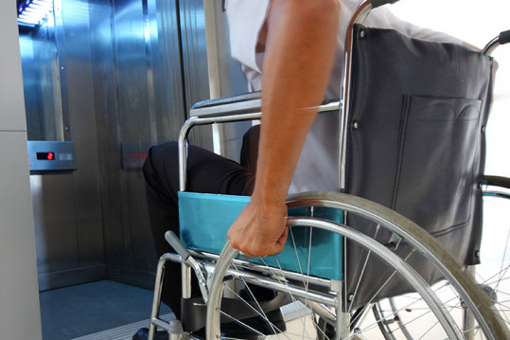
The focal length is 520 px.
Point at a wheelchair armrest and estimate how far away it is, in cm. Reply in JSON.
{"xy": [228, 105], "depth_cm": 86.9}
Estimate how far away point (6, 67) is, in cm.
118.7
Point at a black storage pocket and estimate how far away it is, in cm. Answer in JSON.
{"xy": [436, 161], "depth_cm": 79.7}
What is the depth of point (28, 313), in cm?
122.8
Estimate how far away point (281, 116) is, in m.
0.674
